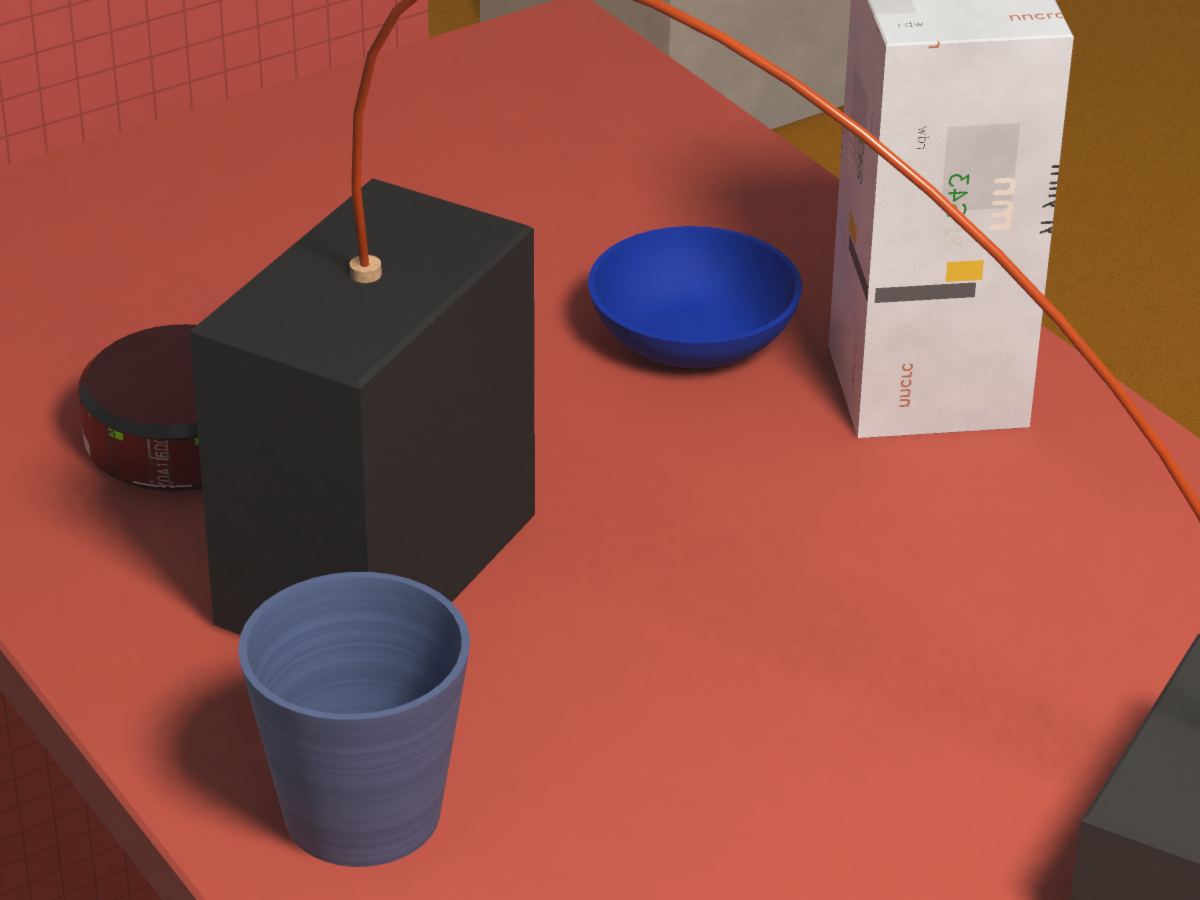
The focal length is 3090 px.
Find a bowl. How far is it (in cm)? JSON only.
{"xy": [694, 294], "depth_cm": 144.7}
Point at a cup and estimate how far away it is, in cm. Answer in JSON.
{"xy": [357, 666], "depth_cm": 116.6}
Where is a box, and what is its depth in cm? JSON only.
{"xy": [907, 259], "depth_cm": 131.0}
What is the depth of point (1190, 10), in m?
3.574
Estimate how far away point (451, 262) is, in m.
1.205
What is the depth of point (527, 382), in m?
1.267
